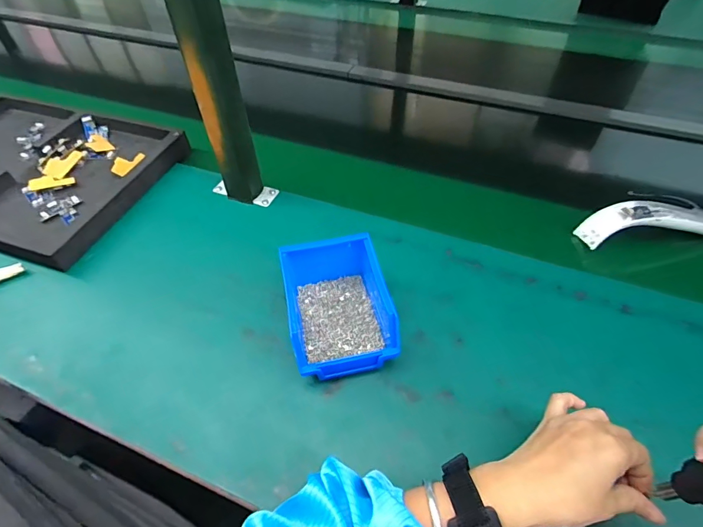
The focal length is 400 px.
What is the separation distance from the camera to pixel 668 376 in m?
0.482

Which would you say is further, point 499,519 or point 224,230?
point 224,230

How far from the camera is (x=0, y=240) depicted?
52.4 centimetres

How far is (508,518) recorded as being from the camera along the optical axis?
276 millimetres

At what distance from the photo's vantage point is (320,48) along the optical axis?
1699mm

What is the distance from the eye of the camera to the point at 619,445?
0.287 m

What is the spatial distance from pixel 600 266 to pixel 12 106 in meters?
1.087

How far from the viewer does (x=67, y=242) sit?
51.9cm

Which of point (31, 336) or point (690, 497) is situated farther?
point (31, 336)

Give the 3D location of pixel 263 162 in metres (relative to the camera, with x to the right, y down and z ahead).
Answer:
(-0.162, -0.185, 0.730)

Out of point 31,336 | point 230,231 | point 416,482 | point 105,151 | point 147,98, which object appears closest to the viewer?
point 416,482

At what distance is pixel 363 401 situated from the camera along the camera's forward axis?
0.423 metres

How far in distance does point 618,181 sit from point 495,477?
1572mm

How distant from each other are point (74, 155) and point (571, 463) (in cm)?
78.4

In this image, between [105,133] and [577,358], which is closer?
[577,358]

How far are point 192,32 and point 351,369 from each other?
0.398 metres

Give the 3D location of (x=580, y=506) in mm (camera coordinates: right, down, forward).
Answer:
(158, 169, 277)

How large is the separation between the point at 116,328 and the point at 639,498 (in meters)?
0.549

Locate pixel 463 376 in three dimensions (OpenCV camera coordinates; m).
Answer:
(0.124, 0.126, 0.442)

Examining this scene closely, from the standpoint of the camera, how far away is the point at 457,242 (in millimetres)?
552

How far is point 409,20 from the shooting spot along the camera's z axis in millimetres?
1111

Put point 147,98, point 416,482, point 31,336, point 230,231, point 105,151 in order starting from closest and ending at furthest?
1. point 416,482
2. point 31,336
3. point 230,231
4. point 105,151
5. point 147,98

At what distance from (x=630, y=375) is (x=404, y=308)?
0.283 metres
